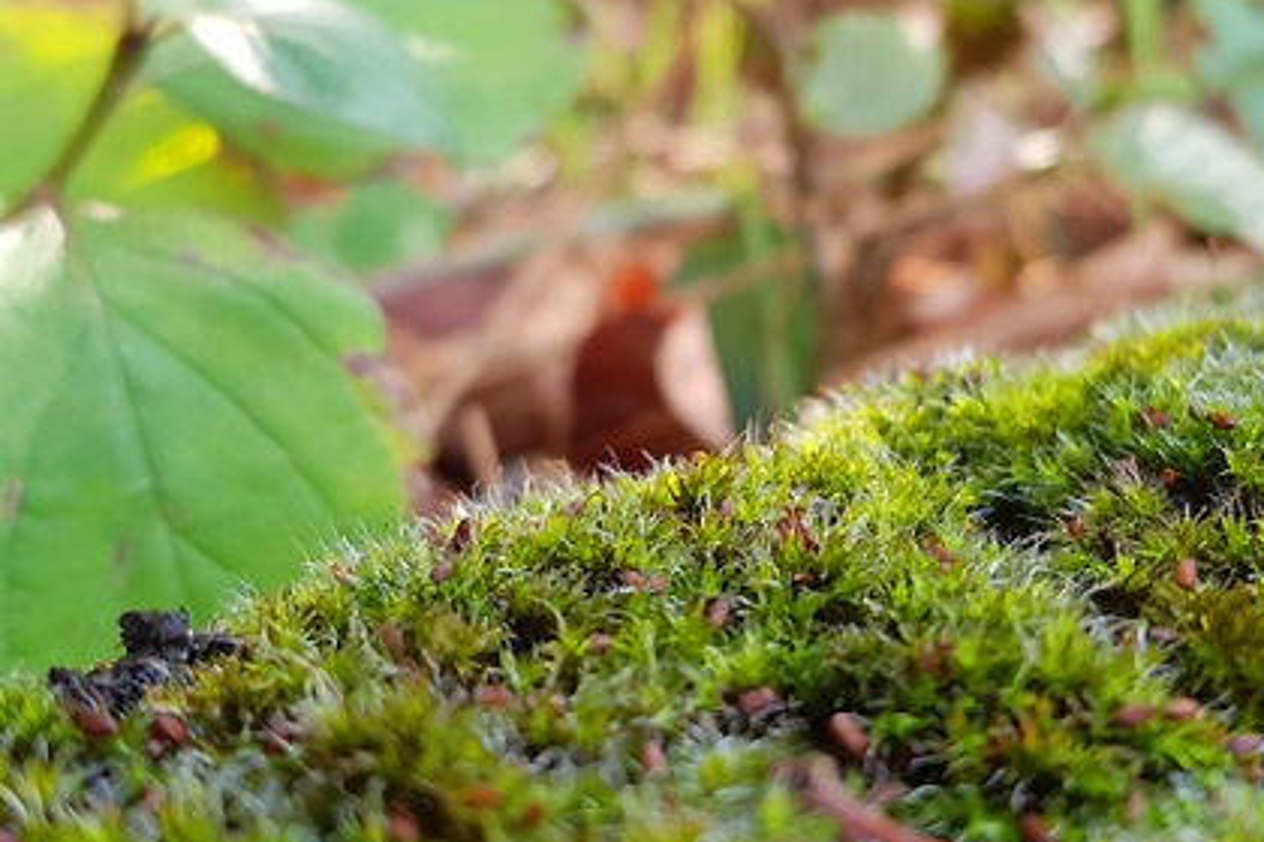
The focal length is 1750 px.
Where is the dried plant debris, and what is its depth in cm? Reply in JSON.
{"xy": [142, 663], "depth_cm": 10.9}
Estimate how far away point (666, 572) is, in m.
0.11
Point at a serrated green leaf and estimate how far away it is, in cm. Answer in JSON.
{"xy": [100, 434], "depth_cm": 14.1}
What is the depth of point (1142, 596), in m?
0.12
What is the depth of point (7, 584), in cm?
13.8
